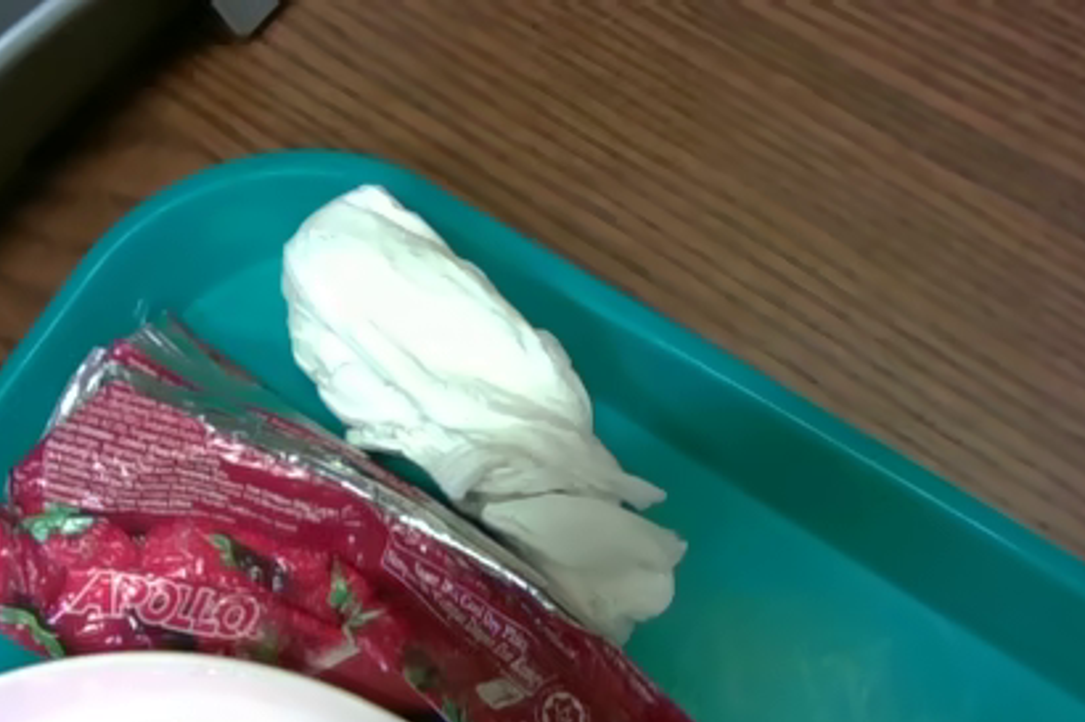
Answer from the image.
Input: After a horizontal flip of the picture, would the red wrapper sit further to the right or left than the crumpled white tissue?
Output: right
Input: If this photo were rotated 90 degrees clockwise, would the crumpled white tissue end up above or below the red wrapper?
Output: below
